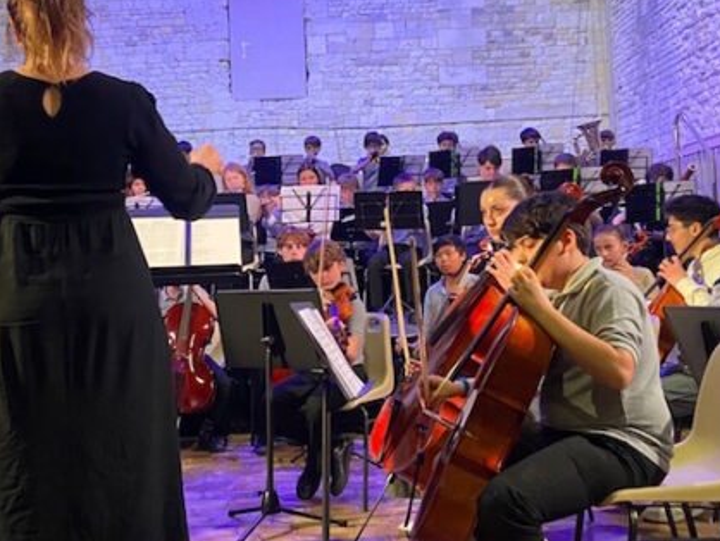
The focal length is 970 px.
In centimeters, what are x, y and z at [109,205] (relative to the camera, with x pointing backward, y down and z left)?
(-213, -14, 56)

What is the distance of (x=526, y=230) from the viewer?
9.23ft

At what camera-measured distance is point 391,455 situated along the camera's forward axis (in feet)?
11.0

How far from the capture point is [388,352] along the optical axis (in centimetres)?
431

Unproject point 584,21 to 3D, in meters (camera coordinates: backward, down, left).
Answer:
(-14.75, -3.69, -3.29)

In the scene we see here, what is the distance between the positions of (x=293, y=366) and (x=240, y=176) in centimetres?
532

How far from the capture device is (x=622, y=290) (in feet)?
9.14

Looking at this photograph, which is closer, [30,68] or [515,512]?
[30,68]

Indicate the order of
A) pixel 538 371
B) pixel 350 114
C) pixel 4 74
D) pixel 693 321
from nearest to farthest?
pixel 4 74 < pixel 538 371 < pixel 693 321 < pixel 350 114

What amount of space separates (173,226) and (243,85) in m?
10.8

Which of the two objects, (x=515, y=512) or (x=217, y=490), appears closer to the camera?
(x=515, y=512)

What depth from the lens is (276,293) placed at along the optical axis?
3.92 meters

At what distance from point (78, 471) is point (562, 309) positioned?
1414mm

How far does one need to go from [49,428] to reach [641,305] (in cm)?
165

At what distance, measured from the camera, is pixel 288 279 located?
18.0 ft

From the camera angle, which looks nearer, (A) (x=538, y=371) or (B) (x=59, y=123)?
(B) (x=59, y=123)

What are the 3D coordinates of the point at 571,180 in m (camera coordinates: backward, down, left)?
(-8.92, -0.81, -1.86)

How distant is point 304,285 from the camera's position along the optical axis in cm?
542

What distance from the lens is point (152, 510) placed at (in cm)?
219

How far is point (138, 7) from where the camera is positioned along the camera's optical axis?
47.3 ft

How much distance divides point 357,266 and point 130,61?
7032mm

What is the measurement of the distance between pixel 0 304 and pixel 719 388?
7.29 feet

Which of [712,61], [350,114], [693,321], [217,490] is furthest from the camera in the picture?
[350,114]
